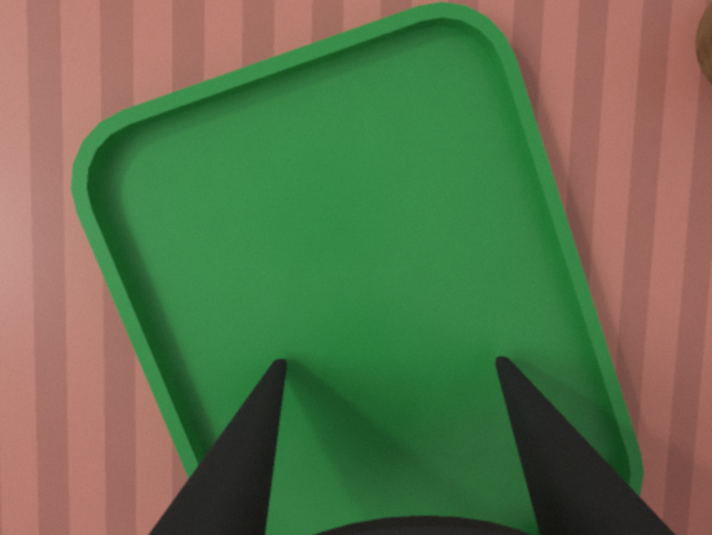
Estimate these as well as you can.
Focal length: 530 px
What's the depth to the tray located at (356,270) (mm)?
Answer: 164
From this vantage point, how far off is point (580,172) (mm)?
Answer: 168
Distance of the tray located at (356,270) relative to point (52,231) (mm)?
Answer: 93
